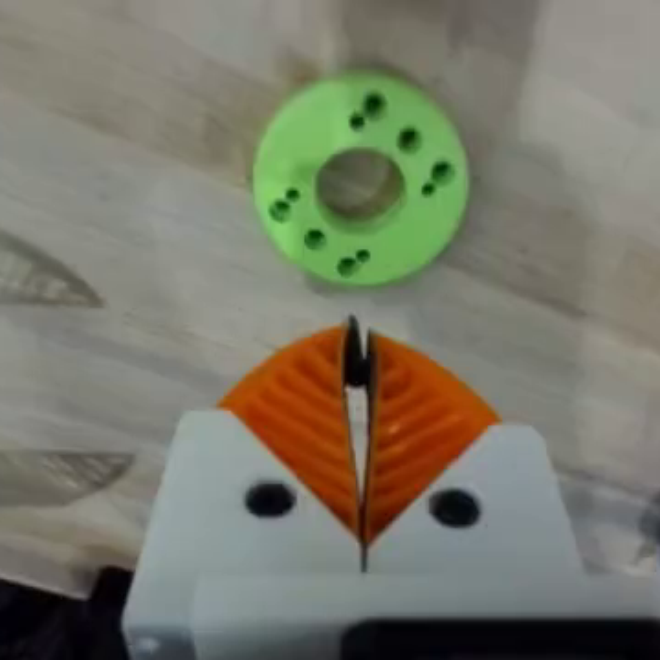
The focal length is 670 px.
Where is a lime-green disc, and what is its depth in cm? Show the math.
Pixel: (360, 110)
Endpoints: (285, 104), (435, 255)
Apparent size = √((435 - 285)² + (255 - 104)²) = 213 px
Real size ≈ 8.8 cm
Distance = focal length · real size / apparent size = 670 · 8.8 / 213 = 27.7 cm
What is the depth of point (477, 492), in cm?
14.2
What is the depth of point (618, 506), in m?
0.399
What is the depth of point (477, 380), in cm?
35.0
